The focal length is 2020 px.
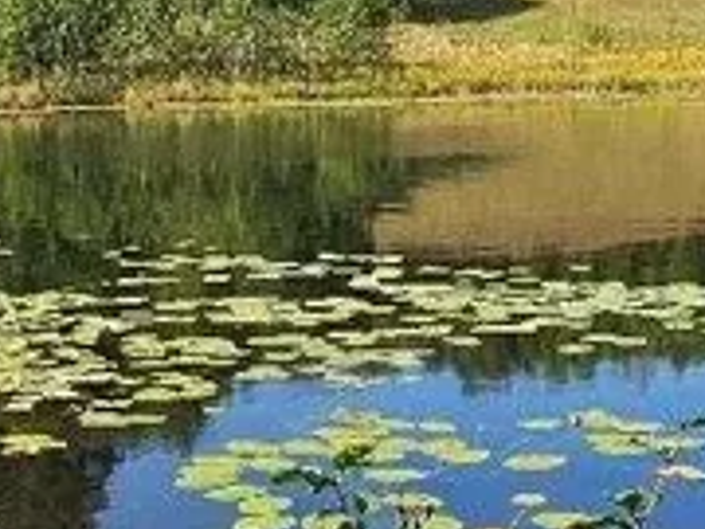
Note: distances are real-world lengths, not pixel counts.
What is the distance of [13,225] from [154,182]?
5357 millimetres

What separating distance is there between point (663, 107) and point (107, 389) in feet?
103

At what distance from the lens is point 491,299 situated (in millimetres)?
14577

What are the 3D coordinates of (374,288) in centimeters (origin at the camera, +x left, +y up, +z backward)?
(-15, -19, -1535)

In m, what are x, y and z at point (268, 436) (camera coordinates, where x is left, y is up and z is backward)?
(0.43, -0.86, -9.95)

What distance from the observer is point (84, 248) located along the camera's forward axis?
17952 mm

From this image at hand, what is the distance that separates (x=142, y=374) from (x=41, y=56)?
112 ft

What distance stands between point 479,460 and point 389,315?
4816 millimetres

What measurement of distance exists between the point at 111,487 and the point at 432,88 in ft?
123

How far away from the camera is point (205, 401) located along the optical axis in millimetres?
10814

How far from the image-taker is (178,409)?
34.6 ft

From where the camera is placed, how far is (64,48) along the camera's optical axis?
44640 millimetres

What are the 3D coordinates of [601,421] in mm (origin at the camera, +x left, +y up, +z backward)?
(-1241, -795, -10222)

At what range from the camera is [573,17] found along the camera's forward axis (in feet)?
197

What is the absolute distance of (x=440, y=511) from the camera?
7978mm

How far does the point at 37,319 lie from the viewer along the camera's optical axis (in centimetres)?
1354

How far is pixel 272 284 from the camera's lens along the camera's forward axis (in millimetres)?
15645
